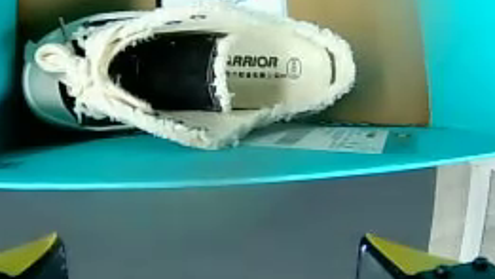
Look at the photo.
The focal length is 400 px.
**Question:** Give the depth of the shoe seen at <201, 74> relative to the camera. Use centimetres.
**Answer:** It's roughly 26.4 centimetres from the lens.

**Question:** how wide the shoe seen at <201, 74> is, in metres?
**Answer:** That'd be about 0.087 metres.

